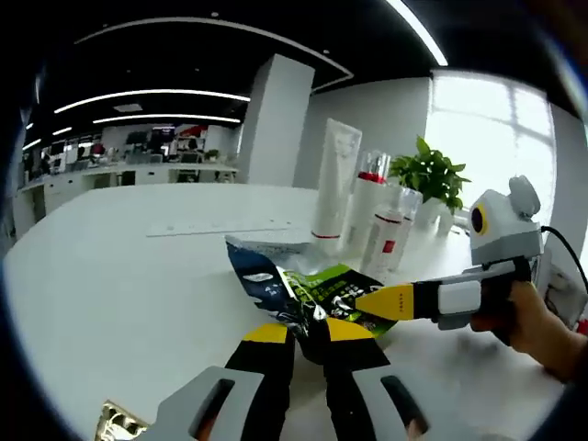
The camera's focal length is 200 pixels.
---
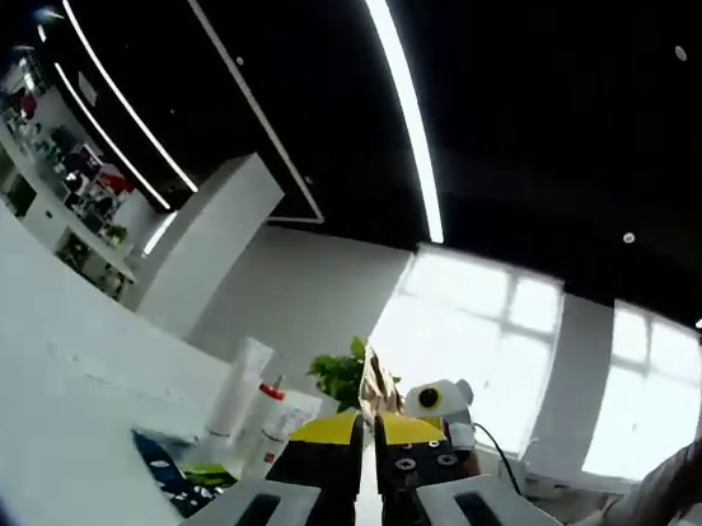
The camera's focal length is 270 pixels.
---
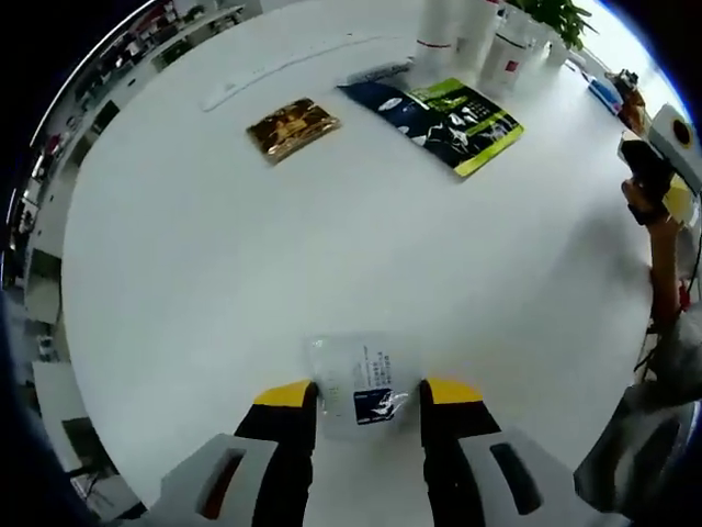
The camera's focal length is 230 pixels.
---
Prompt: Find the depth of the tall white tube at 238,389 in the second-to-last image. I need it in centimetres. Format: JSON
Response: {"value_cm": 32.3}

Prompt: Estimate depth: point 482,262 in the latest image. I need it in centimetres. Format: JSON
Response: {"value_cm": 13.1}

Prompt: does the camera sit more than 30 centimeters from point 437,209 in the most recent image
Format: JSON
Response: {"value": false}

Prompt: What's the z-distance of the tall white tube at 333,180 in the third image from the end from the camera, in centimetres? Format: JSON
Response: {"value_cm": 24.0}

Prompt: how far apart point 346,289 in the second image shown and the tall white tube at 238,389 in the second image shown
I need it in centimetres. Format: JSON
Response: {"value_cm": 260.2}

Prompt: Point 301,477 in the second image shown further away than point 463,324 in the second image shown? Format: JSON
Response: {"value": false}

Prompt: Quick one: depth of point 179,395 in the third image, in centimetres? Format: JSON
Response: {"value_cm": 11.5}

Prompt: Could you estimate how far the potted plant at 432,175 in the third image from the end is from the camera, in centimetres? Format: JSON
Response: {"value_cm": 62.4}

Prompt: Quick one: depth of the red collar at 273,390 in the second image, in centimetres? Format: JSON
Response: {"value_cm": 37.2}

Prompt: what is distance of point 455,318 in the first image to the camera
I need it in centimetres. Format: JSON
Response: {"value_cm": 9.7}

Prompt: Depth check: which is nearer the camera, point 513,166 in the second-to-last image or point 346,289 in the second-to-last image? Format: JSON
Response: {"value": "point 513,166 in the second-to-last image"}

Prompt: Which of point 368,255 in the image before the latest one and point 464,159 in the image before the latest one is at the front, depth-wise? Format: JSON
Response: {"value": "point 464,159 in the image before the latest one"}

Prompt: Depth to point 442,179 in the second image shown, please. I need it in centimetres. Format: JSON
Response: {"value_cm": 221.3}

